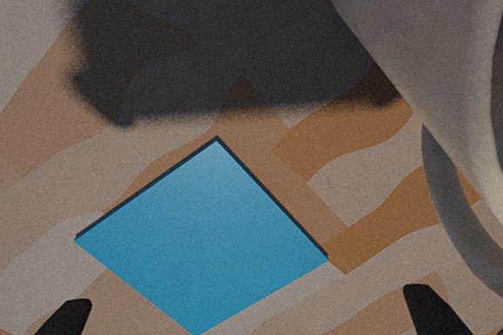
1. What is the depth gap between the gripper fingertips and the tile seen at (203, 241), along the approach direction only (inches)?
about 2.6 inches
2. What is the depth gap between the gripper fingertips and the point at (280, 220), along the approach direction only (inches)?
about 2.6 inches
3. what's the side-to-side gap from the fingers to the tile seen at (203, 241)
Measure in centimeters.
left: 2.1 centimeters
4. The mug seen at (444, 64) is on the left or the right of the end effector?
right
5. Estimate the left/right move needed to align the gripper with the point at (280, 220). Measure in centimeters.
right: 1.2 centimeters
